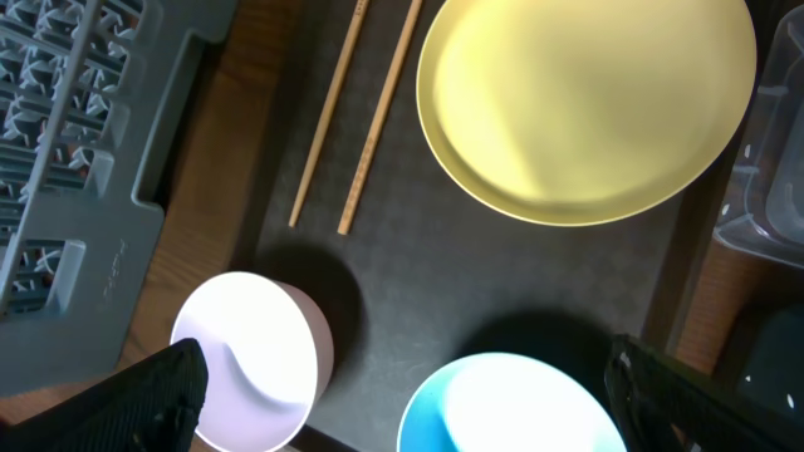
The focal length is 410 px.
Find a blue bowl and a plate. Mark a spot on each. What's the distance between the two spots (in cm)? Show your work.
Blue bowl: at (510, 402), depth ≈ 25.1 cm
Plate: at (584, 107), depth ≈ 25.4 cm
Gap in the image plane ≈ 18.9 cm
Depth gap = 25.4 − 25.1 = 0.3 cm
Straight-line distance = √(gap in the image plane² + depth gap²) = √(18.9² + 0.3²) = 18.9 cm
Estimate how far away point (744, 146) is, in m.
0.222
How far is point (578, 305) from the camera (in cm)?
24.8
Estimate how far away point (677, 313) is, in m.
0.231
